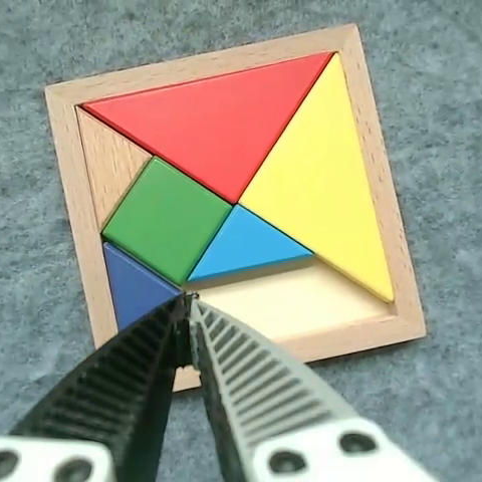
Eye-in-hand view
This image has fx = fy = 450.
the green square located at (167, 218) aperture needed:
36mm.
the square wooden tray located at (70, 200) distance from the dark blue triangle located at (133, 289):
41mm.
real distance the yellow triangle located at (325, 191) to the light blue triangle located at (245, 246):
36mm.
